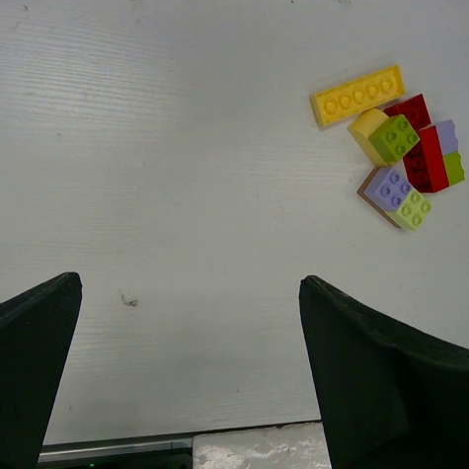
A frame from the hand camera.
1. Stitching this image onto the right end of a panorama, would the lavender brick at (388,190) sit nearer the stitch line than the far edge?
No
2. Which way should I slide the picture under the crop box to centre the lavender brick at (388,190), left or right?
Left
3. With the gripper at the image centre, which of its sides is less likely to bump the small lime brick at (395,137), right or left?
Left
